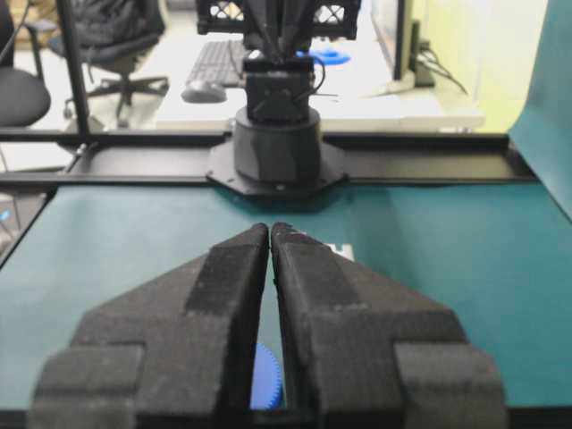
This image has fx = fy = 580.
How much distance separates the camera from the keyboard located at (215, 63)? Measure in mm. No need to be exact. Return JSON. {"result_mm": 1261}
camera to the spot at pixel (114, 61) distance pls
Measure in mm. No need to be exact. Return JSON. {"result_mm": 2672}
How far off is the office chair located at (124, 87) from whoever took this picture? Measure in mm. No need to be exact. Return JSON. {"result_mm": 3009}
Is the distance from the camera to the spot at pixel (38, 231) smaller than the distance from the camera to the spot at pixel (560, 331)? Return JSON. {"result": false}
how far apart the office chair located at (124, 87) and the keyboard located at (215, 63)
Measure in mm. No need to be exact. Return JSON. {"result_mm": 1907}
